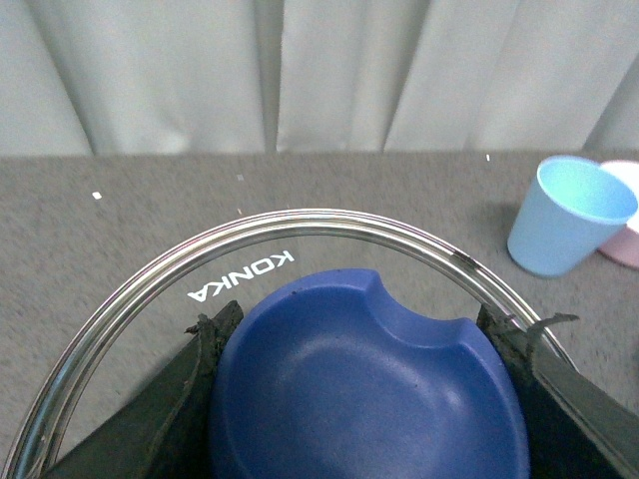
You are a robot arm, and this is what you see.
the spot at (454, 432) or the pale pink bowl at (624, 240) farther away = pale pink bowl at (624, 240)
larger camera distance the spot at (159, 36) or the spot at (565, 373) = spot at (159, 36)
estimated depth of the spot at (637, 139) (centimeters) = 49.7
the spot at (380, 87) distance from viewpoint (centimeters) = 40.7
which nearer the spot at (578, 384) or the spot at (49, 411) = spot at (578, 384)
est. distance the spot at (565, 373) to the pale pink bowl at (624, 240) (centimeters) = 35.6
